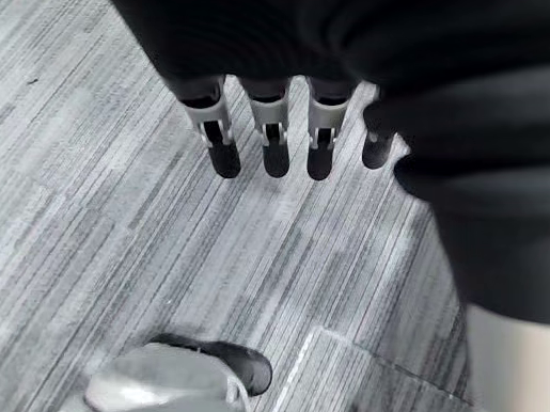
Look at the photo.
### Depth to the spot at column 413, row 104, please. [centimeters] Just the number.
6.1

### Work out which of the spot at column 295, row 63 and the dark ribbed cover at column 471, row 108 is closer to the camera.
dark ribbed cover at column 471, row 108

